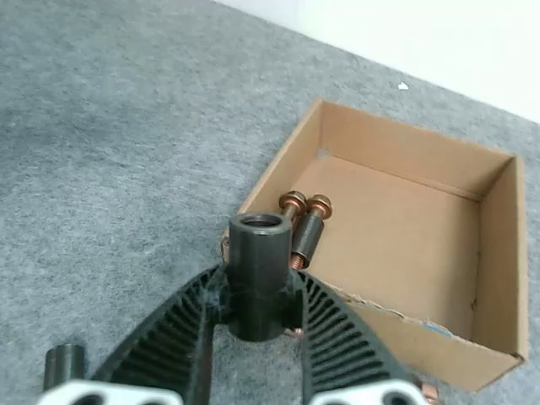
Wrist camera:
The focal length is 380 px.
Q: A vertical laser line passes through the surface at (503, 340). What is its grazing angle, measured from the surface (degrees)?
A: 2°.
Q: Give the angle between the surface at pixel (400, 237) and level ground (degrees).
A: 0°.
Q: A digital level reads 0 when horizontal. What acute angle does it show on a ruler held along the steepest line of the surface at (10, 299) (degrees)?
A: 0°.
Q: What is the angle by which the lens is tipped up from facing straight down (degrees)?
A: 43°.
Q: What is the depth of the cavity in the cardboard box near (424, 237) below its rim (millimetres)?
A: 49 millimetres.
